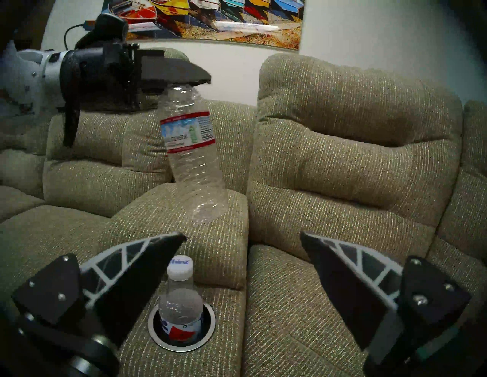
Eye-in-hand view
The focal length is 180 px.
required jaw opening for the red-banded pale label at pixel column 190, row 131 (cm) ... 3.9
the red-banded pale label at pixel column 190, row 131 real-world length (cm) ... 5.9
